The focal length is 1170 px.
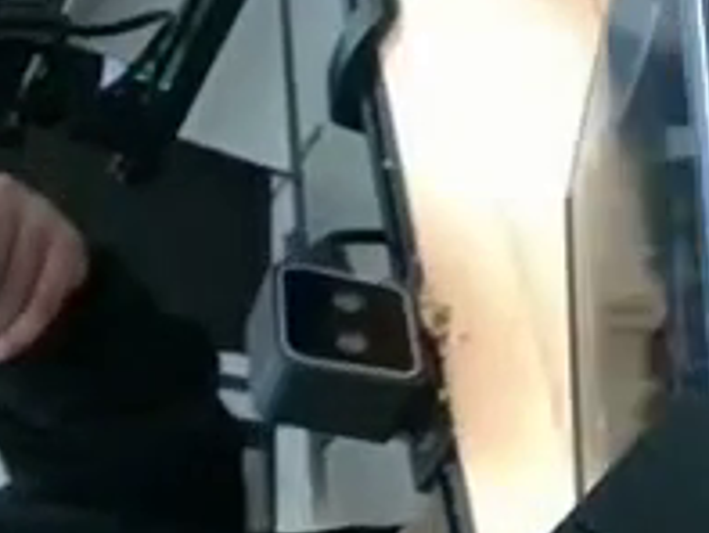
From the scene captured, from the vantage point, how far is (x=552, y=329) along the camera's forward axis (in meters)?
0.318

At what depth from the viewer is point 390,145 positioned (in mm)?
480

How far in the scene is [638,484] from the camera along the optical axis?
0.078 metres

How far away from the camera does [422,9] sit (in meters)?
0.483

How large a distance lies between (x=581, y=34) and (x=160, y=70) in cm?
51.1

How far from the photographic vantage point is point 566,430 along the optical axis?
0.300 metres

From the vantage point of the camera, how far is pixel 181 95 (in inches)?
32.16

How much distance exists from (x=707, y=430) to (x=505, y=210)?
0.279 meters

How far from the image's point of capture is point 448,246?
0.397 m

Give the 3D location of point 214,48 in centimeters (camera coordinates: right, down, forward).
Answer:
(-8.6, -14.1, 79.8)

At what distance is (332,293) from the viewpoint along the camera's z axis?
1.245 feet

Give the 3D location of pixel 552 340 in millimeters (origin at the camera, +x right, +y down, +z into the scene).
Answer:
(54, 20, 317)

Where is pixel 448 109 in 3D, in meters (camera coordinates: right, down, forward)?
(0.034, -0.057, 0.429)

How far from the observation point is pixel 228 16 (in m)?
0.784
